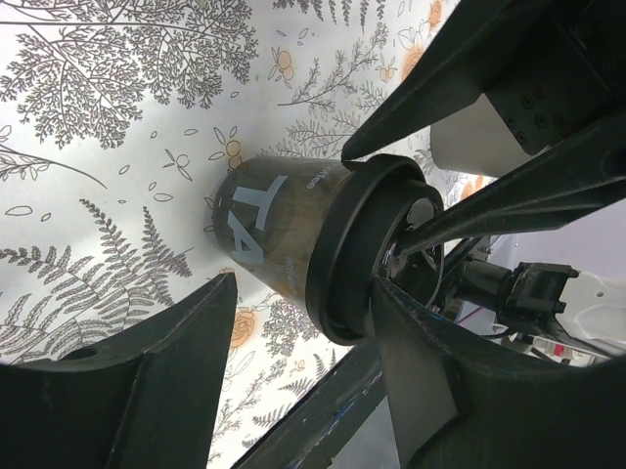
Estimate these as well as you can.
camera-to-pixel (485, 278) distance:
51.4 cm
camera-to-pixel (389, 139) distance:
17.3 cm
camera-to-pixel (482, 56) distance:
14.5 cm
